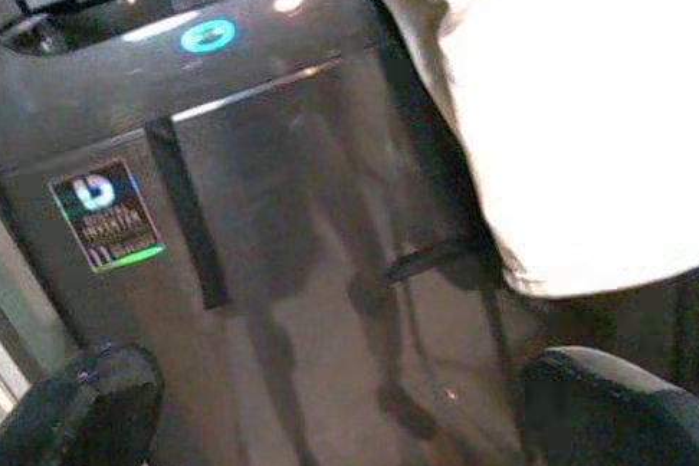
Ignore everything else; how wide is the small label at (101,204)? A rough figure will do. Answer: 4 cm
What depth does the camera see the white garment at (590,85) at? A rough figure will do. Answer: 31 cm
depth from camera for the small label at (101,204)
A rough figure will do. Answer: 35 cm
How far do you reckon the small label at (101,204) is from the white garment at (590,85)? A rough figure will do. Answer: 28 cm
